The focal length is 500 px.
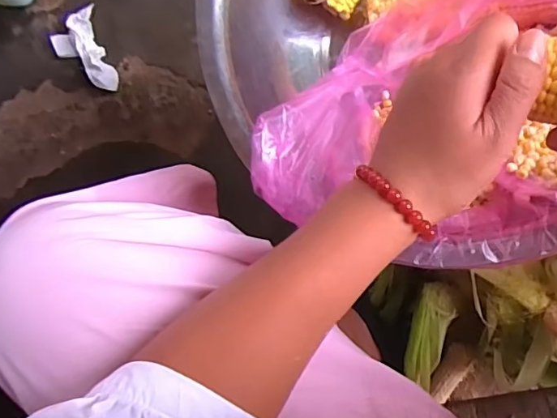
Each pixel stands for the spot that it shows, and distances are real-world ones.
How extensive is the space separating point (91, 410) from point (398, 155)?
19.2cm

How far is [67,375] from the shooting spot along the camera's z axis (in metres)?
0.290

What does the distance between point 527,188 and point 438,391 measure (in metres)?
0.403

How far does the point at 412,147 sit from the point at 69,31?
2.291ft

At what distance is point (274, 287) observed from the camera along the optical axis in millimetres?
262

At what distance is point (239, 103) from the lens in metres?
0.360

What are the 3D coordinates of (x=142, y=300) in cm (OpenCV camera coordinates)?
(-7.6, 5.4, 30.1)

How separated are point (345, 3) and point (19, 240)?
27.9 cm

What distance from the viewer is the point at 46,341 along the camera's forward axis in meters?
0.288

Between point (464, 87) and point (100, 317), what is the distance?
0.230m

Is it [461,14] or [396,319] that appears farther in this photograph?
[396,319]

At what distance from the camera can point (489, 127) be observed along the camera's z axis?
0.239m

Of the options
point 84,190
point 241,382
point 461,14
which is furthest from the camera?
point 84,190

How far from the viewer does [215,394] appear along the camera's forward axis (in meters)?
0.244

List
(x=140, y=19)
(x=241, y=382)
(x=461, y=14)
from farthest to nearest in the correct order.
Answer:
(x=140, y=19) → (x=461, y=14) → (x=241, y=382)

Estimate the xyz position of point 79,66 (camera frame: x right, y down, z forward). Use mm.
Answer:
(-280, -204, 802)

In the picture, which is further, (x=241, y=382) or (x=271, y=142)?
(x=271, y=142)

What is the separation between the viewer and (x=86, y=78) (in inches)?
31.09

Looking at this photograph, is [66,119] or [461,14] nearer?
[461,14]

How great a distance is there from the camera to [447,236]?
31.1 cm

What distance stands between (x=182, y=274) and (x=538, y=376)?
0.458 meters

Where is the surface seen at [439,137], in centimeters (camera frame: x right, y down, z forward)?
(8.3, -3.7, 24.9)

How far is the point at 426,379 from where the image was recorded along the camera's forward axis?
572mm
